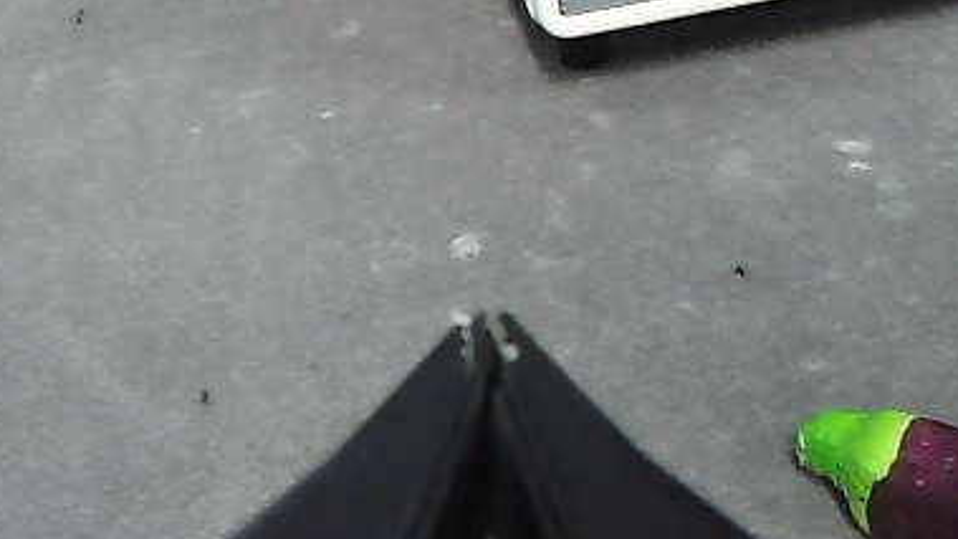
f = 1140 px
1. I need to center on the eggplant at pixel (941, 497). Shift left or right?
Right
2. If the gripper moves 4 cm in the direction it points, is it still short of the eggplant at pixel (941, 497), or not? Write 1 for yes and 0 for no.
1
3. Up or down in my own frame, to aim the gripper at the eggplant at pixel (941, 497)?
Down
